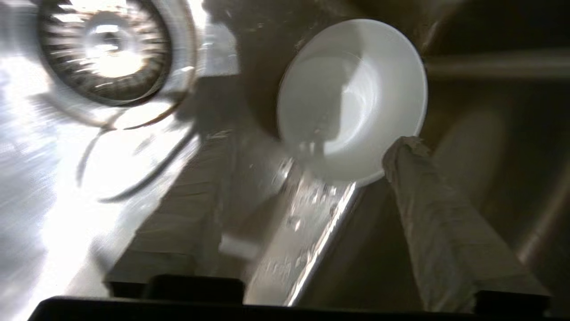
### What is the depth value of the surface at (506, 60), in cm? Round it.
22

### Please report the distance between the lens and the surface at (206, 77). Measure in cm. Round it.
26

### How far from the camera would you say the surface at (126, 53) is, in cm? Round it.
23

